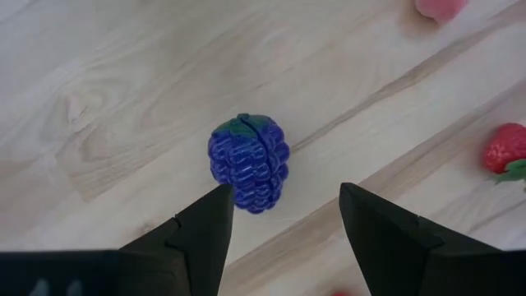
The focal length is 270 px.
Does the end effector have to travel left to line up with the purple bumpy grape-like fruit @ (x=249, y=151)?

Yes.

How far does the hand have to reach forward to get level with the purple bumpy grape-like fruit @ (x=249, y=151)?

Approx. 4 centimetres.

